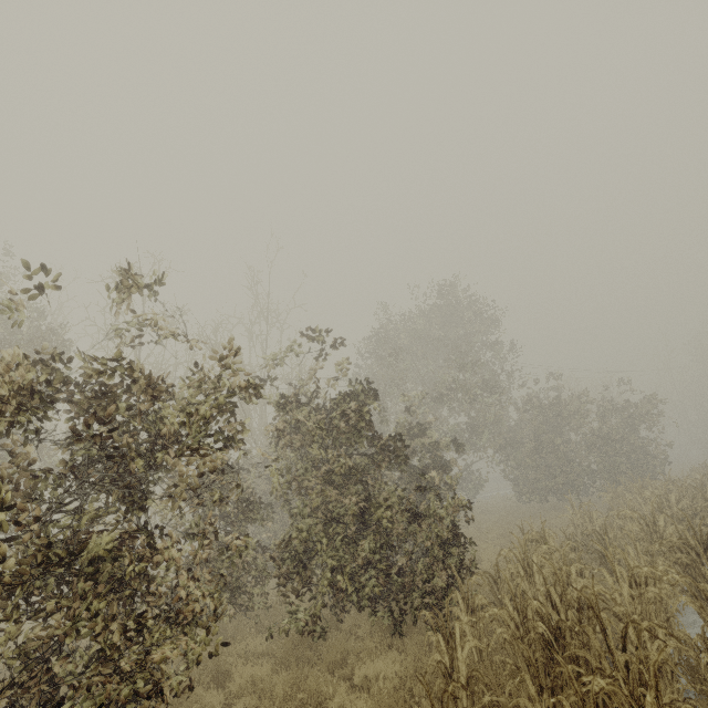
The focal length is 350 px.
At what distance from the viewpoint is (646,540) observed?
26.0ft

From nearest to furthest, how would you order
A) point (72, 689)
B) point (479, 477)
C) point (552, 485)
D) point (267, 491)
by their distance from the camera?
point (72, 689), point (267, 491), point (552, 485), point (479, 477)

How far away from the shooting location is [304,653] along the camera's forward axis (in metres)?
6.73

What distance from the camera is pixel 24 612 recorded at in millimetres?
3766

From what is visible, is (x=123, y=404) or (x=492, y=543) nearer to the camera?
(x=123, y=404)

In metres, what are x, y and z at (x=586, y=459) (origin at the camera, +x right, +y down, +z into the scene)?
(12.21, 5.54, 18.56)

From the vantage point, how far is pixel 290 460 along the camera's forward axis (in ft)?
33.1

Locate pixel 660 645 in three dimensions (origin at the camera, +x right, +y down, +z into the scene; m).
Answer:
(3.88, 3.69, 4.48)

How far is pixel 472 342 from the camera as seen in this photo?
20.4m

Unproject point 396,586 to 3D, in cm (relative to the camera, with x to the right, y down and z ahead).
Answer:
(87, 477, 725)

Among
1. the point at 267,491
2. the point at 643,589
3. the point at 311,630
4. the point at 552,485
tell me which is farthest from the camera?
the point at 552,485

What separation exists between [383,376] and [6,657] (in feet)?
56.1

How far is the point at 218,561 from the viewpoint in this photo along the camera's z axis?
7.30 metres

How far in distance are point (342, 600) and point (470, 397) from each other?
1197 centimetres

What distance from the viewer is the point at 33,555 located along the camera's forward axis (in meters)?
3.05

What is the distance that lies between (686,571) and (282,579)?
24.7ft

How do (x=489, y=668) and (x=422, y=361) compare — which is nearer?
(x=489, y=668)

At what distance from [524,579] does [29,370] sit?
7749 mm

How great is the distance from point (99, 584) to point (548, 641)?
5.25 metres

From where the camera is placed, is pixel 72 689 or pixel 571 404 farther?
pixel 571 404

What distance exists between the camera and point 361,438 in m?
7.04

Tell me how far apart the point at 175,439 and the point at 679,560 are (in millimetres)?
8462
